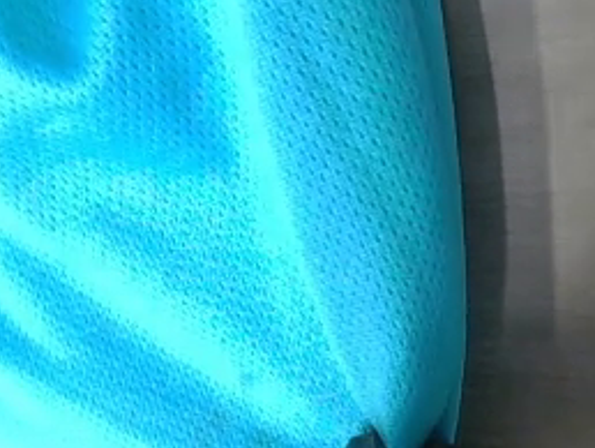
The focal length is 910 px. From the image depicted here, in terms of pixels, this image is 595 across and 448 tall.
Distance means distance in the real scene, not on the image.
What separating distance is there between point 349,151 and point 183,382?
0.058 m

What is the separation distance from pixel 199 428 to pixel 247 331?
0.95 inches

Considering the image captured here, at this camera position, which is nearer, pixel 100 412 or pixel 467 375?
pixel 467 375

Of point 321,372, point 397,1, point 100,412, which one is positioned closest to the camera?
point 397,1

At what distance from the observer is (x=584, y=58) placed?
11.1cm

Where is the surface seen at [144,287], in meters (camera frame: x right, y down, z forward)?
(-0.025, 0.011, 0.156)

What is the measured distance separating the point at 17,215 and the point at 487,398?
0.288 ft

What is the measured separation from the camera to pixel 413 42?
0.120 metres

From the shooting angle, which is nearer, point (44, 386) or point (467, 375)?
point (467, 375)

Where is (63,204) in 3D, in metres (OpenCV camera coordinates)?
(-0.039, -0.003, 0.160)

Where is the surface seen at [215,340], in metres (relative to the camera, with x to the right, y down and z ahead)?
(-0.013, 0.019, 0.151)

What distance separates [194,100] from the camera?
0.463 feet

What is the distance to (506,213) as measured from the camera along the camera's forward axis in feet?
0.409

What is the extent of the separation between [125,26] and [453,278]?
0.202 feet

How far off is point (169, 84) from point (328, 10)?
32mm

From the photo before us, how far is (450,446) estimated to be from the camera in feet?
0.426

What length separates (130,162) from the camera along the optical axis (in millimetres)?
150

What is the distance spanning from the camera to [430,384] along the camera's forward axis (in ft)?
0.420

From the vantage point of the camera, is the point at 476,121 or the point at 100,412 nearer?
the point at 476,121

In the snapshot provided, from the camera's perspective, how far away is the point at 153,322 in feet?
0.516

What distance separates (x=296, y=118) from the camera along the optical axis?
0.126 meters

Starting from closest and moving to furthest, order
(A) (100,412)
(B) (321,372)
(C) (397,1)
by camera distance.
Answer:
(C) (397,1) → (B) (321,372) → (A) (100,412)

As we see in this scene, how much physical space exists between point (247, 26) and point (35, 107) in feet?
0.147
